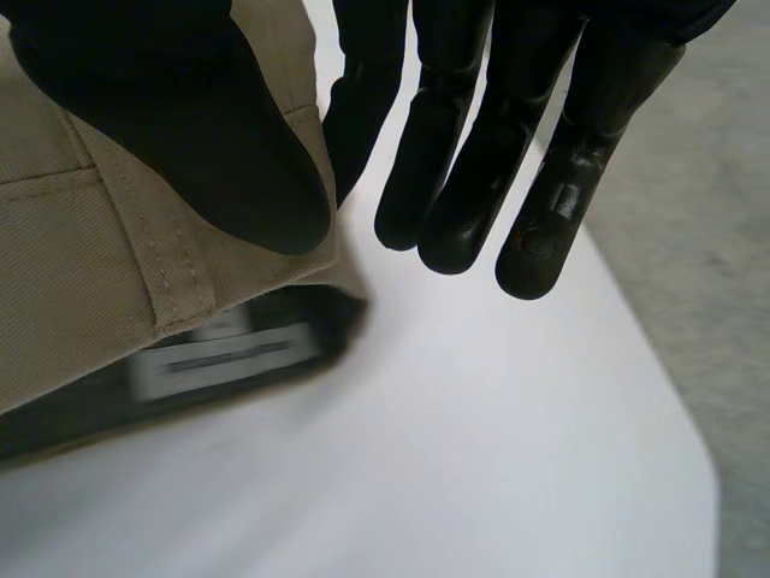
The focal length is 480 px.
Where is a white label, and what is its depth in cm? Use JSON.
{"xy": [164, 372], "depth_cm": 16.4}
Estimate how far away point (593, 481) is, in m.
0.34
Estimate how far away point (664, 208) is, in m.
0.55
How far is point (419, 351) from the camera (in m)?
0.26
